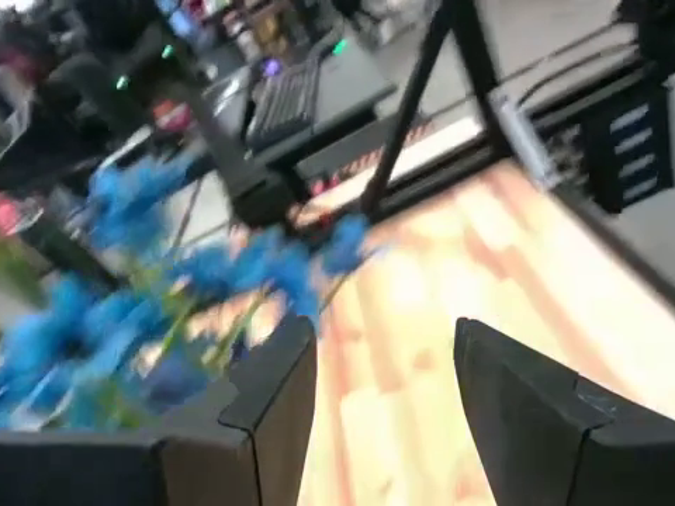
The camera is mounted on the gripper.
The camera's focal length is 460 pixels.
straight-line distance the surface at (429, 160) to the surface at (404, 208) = 4.0 inches.
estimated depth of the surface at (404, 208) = 27.5 inches.
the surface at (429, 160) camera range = 29.0 inches.
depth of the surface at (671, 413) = 12.9 inches.
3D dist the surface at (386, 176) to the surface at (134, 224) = 20.3 inches.
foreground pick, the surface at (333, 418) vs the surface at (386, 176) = The surface at (333, 418).
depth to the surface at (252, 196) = 25.6 inches.
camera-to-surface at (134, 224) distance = 7.3 inches.
